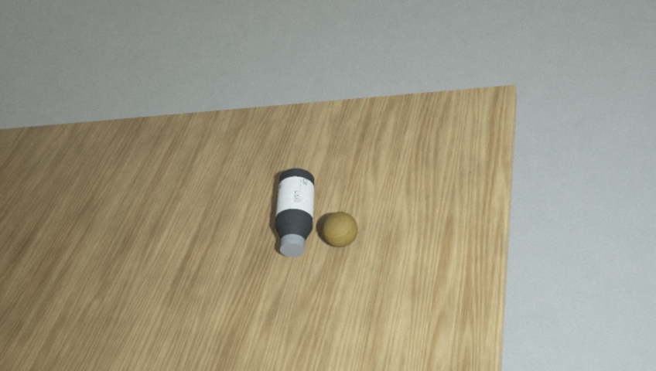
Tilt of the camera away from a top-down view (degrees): 44°
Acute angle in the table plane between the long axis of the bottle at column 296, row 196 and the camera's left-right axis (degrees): 89°
